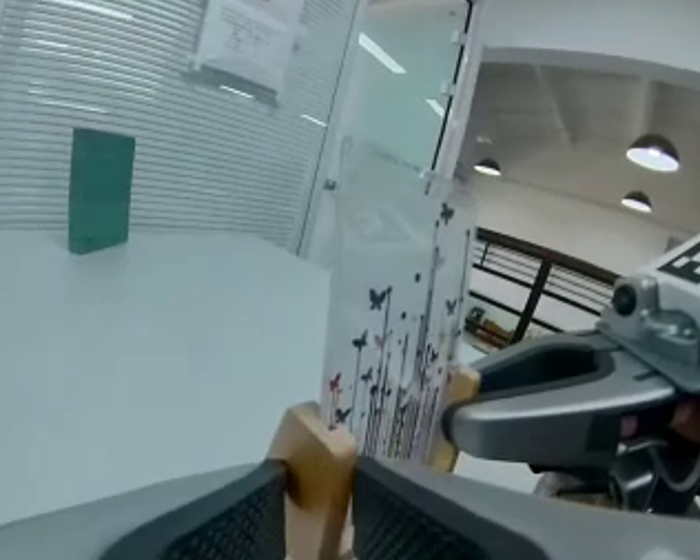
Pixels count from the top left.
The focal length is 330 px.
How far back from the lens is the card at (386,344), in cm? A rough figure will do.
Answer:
12 centimetres
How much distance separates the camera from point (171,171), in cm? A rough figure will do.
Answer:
89 centimetres
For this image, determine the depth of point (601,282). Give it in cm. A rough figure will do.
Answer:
163 centimetres
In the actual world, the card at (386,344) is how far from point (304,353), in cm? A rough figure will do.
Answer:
36 centimetres
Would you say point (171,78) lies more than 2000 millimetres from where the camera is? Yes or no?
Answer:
no
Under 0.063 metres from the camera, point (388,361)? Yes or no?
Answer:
no
